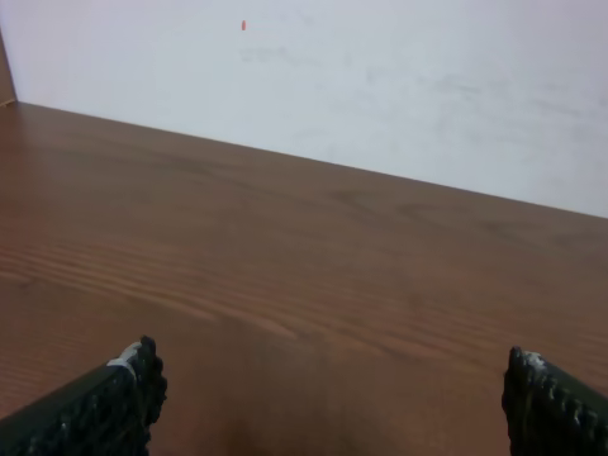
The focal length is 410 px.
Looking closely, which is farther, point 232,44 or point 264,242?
point 232,44

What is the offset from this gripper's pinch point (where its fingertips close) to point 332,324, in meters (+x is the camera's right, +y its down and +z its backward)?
(0.017, 0.045, -0.242)

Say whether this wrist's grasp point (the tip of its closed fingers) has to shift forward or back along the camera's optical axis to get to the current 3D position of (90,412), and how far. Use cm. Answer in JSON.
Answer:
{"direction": "back", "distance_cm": 1.9}

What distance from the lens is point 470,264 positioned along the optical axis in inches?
17.04

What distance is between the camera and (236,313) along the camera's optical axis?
1.106ft

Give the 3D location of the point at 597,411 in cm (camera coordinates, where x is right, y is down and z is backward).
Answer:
(4.9, 3.0, -6.4)

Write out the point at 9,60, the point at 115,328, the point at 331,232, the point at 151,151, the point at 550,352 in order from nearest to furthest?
1. the point at 115,328
2. the point at 550,352
3. the point at 331,232
4. the point at 151,151
5. the point at 9,60

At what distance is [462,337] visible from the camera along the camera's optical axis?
33.8 centimetres

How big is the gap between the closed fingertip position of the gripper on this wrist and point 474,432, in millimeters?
226

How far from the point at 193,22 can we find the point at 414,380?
1.708 ft

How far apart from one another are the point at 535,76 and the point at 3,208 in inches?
24.48

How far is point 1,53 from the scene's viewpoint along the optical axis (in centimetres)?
63.0

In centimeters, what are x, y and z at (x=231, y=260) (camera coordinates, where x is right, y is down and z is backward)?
(-6.7, 3.0, -39.5)

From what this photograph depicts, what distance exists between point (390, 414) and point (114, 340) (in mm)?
200

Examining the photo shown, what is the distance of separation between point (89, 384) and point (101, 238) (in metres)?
0.356

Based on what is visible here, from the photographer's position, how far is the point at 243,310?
0.339m

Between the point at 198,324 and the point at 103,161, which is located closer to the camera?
the point at 198,324

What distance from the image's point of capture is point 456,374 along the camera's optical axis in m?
0.305

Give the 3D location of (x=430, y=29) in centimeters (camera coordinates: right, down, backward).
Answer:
(15.9, -24.9, -50.4)

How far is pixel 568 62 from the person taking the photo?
49.0 centimetres

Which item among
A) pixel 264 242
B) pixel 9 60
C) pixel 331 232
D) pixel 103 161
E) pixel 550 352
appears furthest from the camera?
pixel 9 60

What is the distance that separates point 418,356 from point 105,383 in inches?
10.92

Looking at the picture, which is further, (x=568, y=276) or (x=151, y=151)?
(x=151, y=151)

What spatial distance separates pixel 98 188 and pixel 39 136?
0.176 metres

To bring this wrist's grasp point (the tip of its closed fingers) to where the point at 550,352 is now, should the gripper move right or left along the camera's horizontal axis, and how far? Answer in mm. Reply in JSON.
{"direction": "right", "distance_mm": 203}

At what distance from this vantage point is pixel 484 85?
0.522 m

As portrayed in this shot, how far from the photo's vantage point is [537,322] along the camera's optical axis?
0.363 metres
